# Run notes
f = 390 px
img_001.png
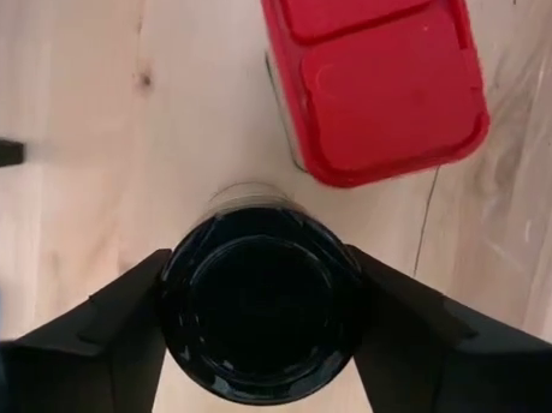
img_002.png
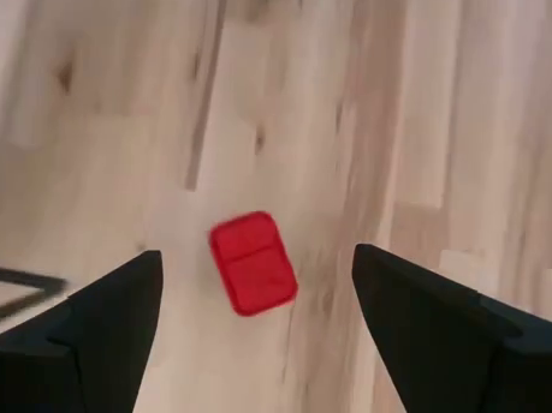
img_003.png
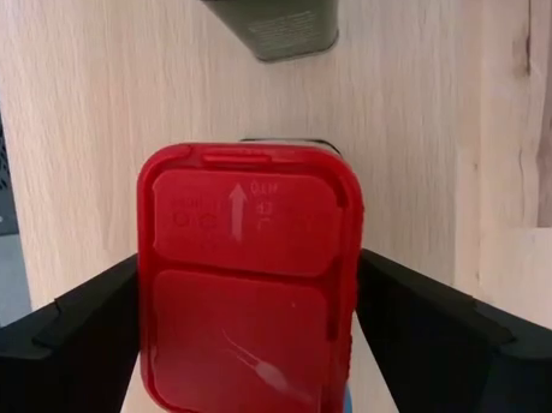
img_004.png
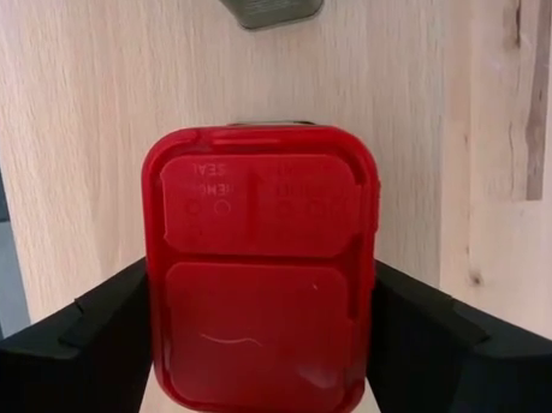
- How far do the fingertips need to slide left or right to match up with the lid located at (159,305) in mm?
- left by 23 mm
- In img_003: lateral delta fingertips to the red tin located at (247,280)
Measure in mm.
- left by 5 mm
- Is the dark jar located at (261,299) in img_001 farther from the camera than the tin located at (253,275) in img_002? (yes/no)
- no
